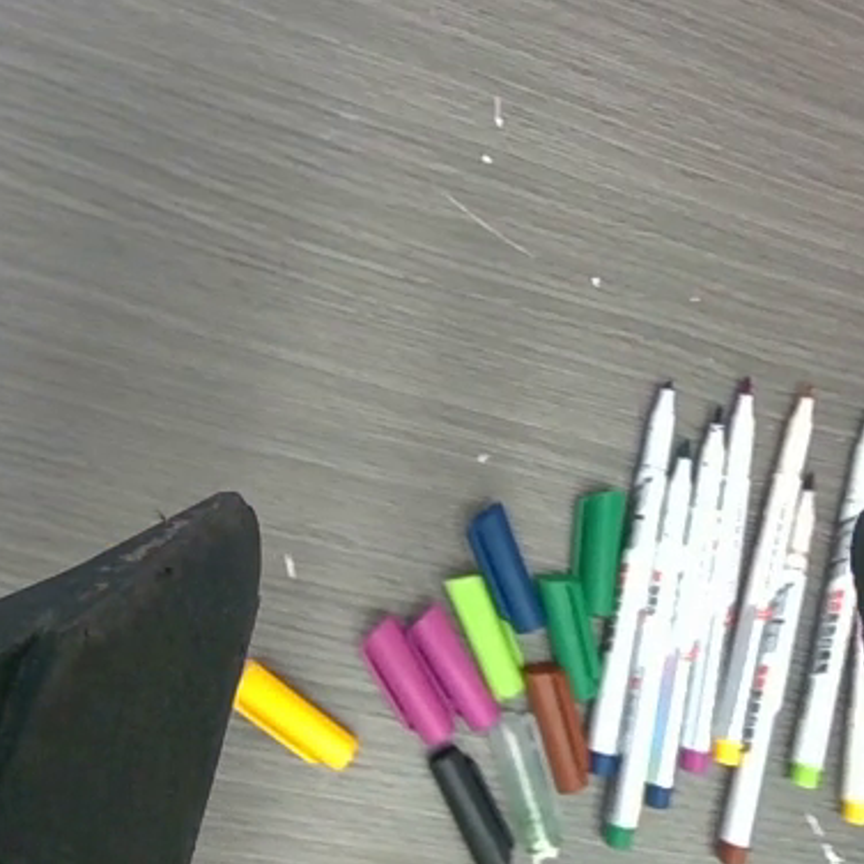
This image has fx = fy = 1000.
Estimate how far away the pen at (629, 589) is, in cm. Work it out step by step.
Actual size ≈ 12.9 cm
Edges: (597, 772), (667, 384)
Apparent size = √((667 − 597)² + (772 − 384)²) = 394 px
Depth = focal length × actual size / apparent size = 1000 × 12.9 / 394 = 32.7 cm
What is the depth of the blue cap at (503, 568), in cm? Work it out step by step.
Actual size ≈ 4.0 cm
Edges: (481, 514), (530, 630)
Apparent size = √((530 − 481)² + (630 − 514)²) = 126 px
Depth = focal length × actual size / apparent size = 1000 × 4.0 / 126 = 31.7 cm
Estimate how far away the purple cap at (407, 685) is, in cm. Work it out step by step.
Actual size ≈ 4.1 cm
Edges: (376, 628), (440, 744)
Apparent size = √((440 − 376)² + (744 − 628)²) = 132 px
Depth = focal length × actual size / apparent size = 1000 × 4.1 / 132 = 31.1 cm
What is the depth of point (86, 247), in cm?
30.0
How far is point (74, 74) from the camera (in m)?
0.304
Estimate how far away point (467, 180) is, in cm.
33.4
